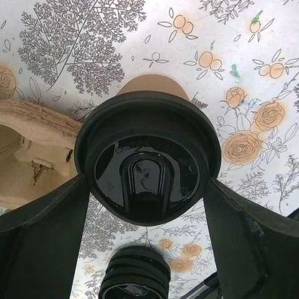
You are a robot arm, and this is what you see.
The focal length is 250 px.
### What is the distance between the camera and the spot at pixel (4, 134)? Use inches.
About 8.0 in from the camera.

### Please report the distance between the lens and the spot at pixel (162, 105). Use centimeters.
Somewhere near 12.7 cm.

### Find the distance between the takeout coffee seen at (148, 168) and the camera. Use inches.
About 5.4 in from the camera.

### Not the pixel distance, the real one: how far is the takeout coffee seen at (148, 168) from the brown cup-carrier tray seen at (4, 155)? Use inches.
That's roughly 5.9 in.

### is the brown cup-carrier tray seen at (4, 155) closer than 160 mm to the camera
No.

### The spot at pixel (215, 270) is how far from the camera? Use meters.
0.369 m.

